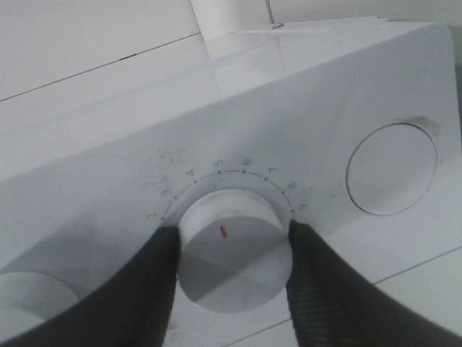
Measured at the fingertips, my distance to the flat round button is 6.7 cm.
